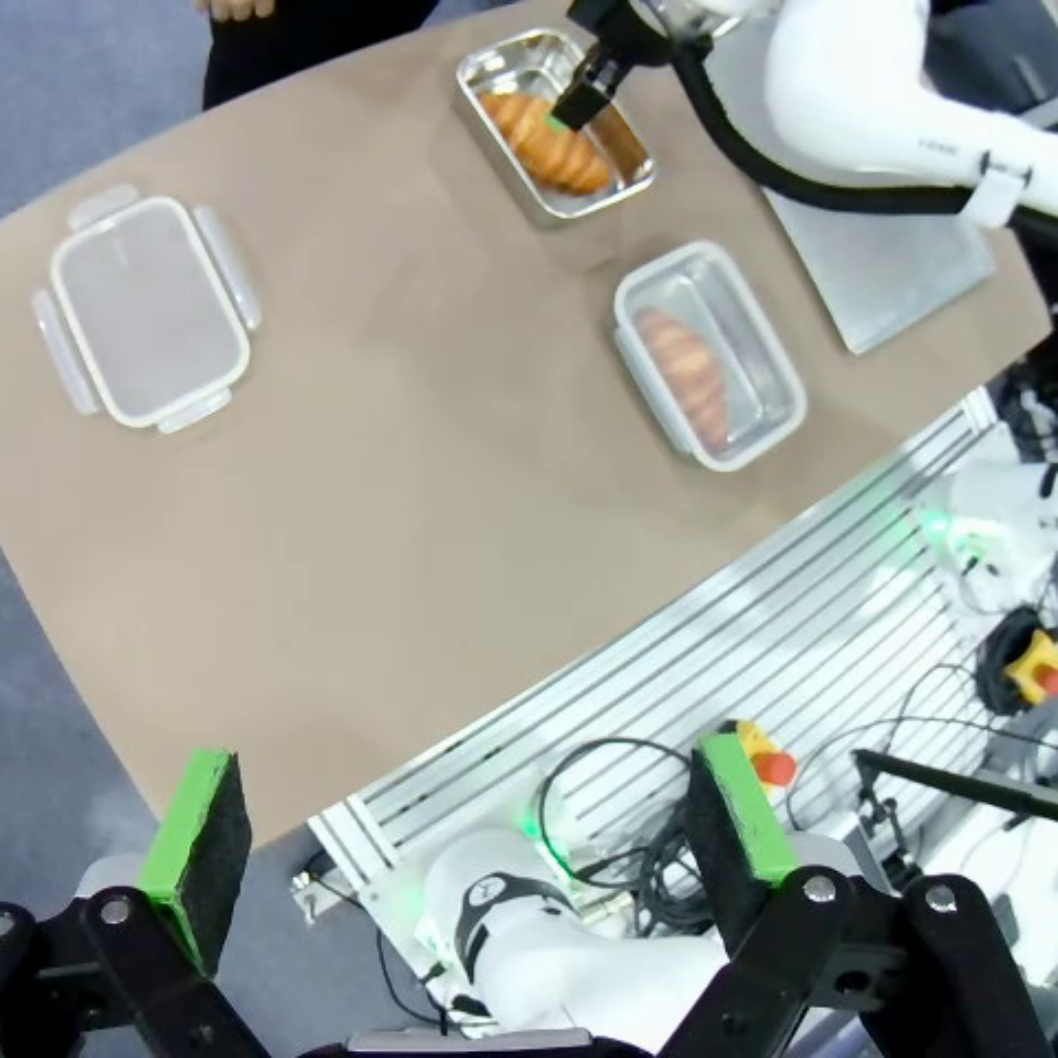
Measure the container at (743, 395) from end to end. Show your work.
True span ≈ 19.7 cm
Edges: (648, 262), (763, 453)
Apparent span = sqrt((763 - 648)^2 + (453 - 262)^2) = 223 px
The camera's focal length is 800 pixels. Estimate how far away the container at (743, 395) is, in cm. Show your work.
Distance from the camera = focal length * true span / apparent span = 800 * 19.7 / 223 = 70.7 cm
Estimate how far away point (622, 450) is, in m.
0.707
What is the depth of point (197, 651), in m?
0.631
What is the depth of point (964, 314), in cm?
80.5
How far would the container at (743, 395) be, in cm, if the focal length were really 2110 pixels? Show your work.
Distance from the camera = focal length * true span / apparent span = 2110 * 19.7 / 223 = 186.4 cm
